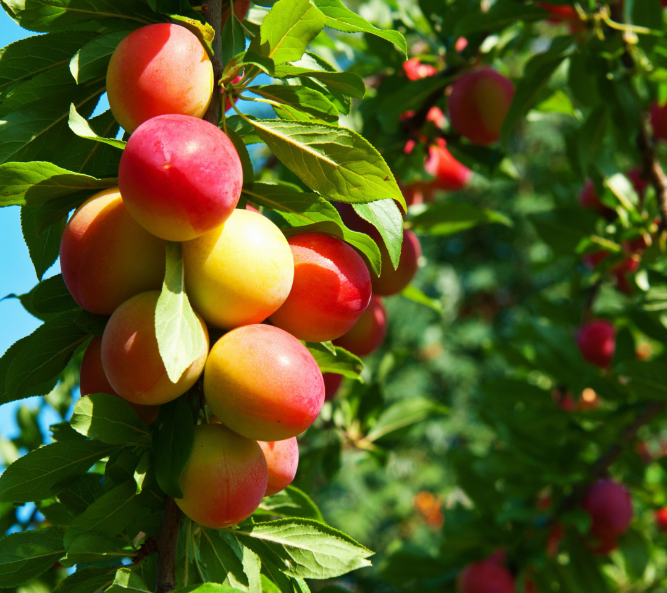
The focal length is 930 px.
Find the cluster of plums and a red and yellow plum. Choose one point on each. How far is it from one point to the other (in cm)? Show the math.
Cluster of plums: pixel (216, 283), depth: about 32.3 cm
Red and yellow plum: pixel (180, 176), depth: about 30.8 cm
Offset in the image plane: about 3.7 cm
Depth offset = 32.3 - 30.8 = 1.5 cm
Distance = sqrt(offset in the image plane^2 + depth offset^2) = sqrt(3.7^2 + 1.5^2) = 4.0 cm
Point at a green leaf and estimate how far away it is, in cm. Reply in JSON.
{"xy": [330, 160], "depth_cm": 34.1}
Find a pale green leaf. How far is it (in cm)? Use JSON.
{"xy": [176, 319], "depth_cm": 30.5}
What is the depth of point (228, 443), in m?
0.33
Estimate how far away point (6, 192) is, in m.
0.33
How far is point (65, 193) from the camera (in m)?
0.34
